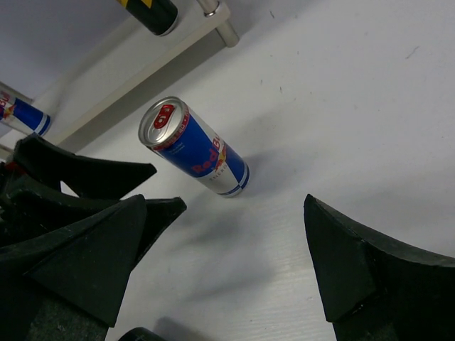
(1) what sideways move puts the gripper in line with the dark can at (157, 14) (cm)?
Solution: About 11.2 centimeters to the left.
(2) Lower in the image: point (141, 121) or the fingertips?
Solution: In the image, the fingertips appear lower than point (141, 121).
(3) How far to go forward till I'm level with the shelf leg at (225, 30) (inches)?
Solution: That'd be 14.3 inches.
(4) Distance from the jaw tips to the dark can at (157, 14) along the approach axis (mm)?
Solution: The dark can at (157, 14): 364 millimeters.
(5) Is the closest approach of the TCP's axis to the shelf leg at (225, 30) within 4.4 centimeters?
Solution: no
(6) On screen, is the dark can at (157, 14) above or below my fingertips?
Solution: The dark can at (157, 14) appears above the fingertips in the image.
